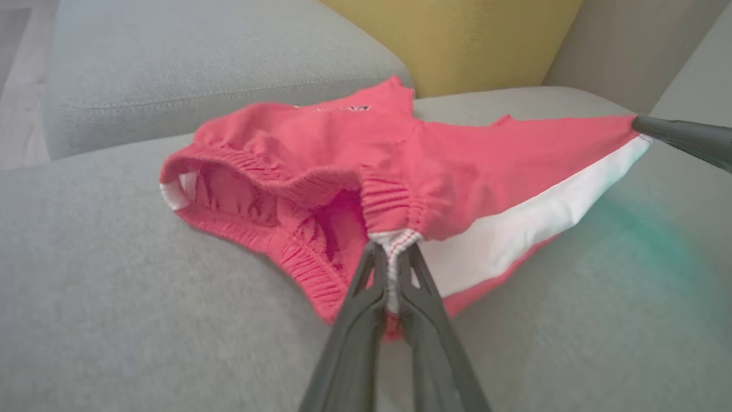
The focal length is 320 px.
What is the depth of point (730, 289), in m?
0.26
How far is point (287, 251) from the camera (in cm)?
17.8
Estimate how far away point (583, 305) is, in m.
0.21
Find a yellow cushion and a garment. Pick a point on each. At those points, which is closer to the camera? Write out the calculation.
Yellow cushion: pixel (471, 27), depth ≈ 53.1 cm
Garment: pixel (308, 180), depth ≈ 15.6 cm
Comparison: 15.6 < 53.1
Answer: garment
